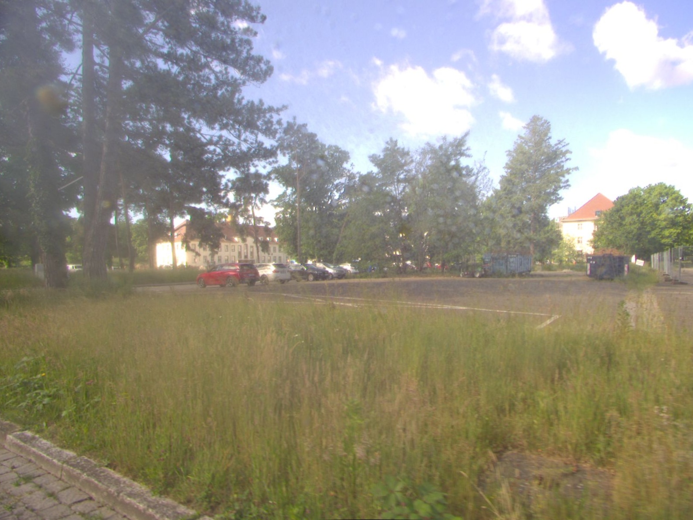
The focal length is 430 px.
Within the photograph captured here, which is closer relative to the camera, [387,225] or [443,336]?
[443,336]

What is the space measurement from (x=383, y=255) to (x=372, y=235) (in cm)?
252

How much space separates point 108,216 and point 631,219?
2803 inches

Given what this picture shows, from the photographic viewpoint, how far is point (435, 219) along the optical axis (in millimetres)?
33966

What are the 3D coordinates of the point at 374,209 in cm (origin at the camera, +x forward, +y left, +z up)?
(3277, -224, 372)

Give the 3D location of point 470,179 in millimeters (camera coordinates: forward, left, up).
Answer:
(29342, -8700, 5381)

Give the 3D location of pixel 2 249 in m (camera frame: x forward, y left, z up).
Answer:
(40.54, 31.20, 0.88)

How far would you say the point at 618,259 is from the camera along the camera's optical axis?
2639cm

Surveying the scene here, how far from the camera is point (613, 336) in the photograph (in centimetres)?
477

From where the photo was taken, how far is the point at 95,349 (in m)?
5.56

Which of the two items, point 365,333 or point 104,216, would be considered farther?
point 104,216

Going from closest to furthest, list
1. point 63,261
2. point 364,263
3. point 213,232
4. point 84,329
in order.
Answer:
point 84,329, point 63,261, point 364,263, point 213,232

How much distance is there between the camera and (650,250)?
6843cm

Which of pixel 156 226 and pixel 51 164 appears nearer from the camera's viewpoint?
pixel 51 164

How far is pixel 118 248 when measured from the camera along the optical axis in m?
68.9

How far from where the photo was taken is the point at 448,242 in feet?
102

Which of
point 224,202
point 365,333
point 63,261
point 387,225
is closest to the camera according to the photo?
point 365,333

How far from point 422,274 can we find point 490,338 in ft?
90.9

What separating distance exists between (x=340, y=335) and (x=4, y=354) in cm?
410

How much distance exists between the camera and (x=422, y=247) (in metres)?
33.0

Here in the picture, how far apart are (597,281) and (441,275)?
10.2m

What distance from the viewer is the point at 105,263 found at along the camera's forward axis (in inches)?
648

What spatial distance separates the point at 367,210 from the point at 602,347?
2952 centimetres
